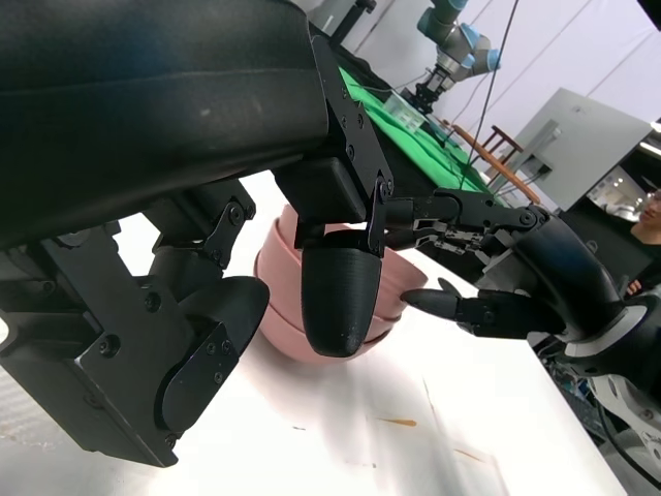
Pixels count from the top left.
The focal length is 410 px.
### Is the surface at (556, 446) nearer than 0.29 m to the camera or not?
no

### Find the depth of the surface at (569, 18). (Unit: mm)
It's 2000 mm away.

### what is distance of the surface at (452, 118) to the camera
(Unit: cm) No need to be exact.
Maybe 211 cm.

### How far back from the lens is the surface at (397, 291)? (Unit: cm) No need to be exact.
It's 29 cm away.

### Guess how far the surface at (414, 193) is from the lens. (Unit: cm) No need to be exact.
I'd estimate 104 cm.

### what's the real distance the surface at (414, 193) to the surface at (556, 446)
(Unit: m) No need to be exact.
0.67 m or so.

